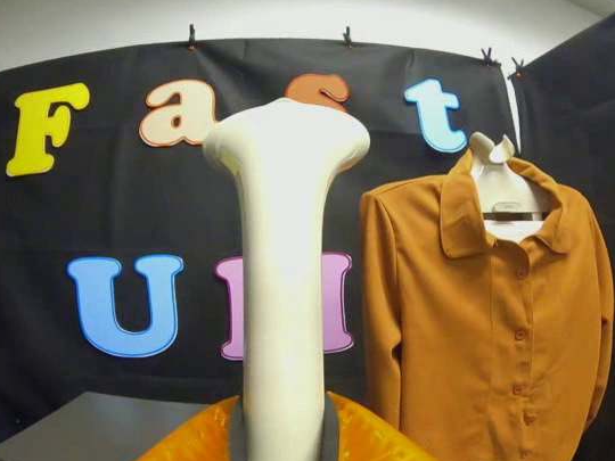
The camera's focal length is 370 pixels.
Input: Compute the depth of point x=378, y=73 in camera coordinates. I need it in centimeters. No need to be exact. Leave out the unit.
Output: 110
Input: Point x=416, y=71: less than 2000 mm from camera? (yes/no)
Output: Yes
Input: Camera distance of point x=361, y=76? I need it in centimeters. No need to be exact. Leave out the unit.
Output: 109
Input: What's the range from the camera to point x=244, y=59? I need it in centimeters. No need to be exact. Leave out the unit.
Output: 103
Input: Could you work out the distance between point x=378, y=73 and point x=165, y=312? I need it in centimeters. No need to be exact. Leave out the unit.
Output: 105
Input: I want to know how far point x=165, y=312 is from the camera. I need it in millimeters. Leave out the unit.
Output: 908
